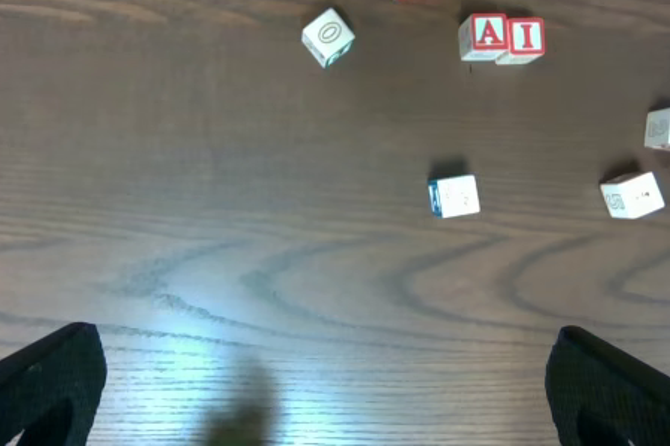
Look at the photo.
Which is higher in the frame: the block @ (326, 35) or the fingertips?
the block @ (326, 35)

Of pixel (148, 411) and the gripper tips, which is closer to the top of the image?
the gripper tips

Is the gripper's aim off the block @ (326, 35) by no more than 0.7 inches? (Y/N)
Y

